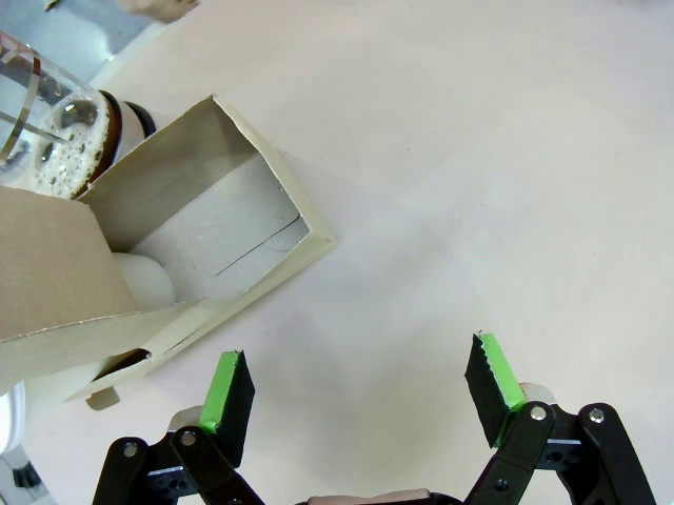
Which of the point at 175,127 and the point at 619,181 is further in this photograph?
the point at 619,181

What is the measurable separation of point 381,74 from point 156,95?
18.0 cm

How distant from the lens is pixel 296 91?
25.2 cm

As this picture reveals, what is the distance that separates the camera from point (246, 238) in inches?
9.85

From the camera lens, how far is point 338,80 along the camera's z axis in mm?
249

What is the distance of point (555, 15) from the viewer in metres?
0.230

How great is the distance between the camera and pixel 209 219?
255 millimetres

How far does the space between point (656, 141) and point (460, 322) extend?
0.218 metres

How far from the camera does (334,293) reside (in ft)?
0.790

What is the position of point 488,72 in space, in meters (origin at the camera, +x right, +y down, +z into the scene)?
(0.107, -0.132, 0.235)

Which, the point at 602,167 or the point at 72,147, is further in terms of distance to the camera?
the point at 602,167

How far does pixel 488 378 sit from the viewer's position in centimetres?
11.1

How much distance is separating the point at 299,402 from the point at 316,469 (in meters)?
0.051

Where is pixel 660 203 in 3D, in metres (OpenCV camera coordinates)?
(0.244, -0.041, 0.212)

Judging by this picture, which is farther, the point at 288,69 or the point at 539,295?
the point at 288,69

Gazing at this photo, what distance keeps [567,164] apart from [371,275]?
156 millimetres

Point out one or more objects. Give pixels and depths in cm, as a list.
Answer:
- carrier [201,210]: 25.6 cm
- drink [64,133]: 16.8 cm

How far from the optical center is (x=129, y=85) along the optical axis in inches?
10.78
